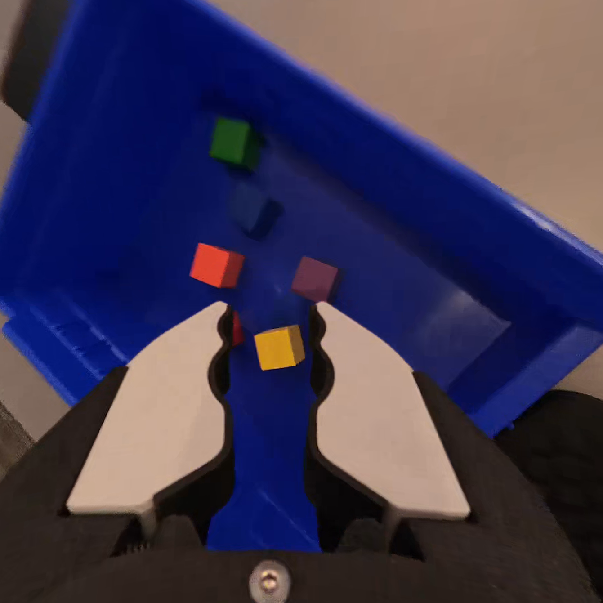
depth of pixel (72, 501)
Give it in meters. 0.057 m.
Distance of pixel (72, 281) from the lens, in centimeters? 27.6 cm.
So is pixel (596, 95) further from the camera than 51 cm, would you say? Nope.
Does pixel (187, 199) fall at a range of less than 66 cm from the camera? Yep.
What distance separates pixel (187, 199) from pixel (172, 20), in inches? 4.4 in.
